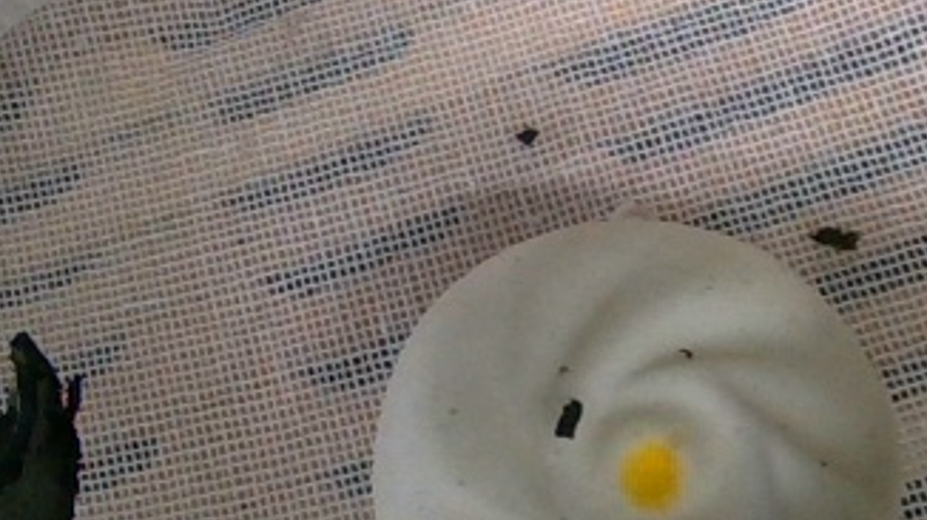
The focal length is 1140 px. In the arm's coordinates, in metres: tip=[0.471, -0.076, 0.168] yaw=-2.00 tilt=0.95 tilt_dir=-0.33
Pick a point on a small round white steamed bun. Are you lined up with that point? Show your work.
Small round white steamed bun: at (638, 447)
Going straight down, the gripper lands at: (533, 449)
Gap right in the image ≈ 0.010 m
Gap up in the image ≈ -0.001 m
Image right, in the arm's axes = (cos(yaw), sin(yaw)) = (cos(-2.00), sin(-2.00)) = (-0.416, -0.909)
Image up, in the arm's axes = (-sin(yaw), cos(yaw)) = (0.909, -0.416)
Move = gap right × image right + gap up × image up = 0.010 × (-0.416, -0.909) + (-0.001) × (0.909, -0.416) = (-0.005, -0.009) m
New position = tip + move = (0.471, -0.076) + (-0.005, -0.009) = (0.466, -0.085) m
Distance to move = √((-0.005)² + (-0.009)²) = 0.010 m
Lined up (within 0.02 m)? 0.010 < 0.02, so yes
